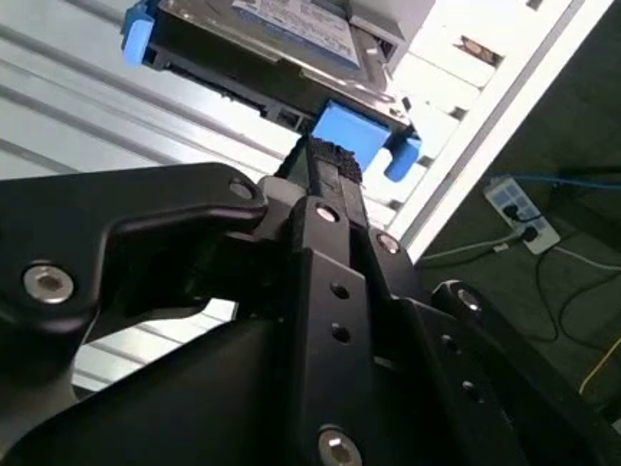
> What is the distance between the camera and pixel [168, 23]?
19.0 cm
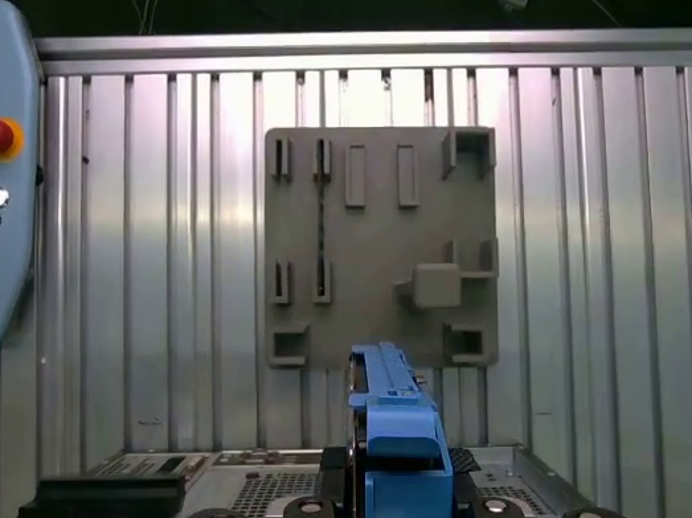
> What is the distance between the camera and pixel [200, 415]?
47.2 cm
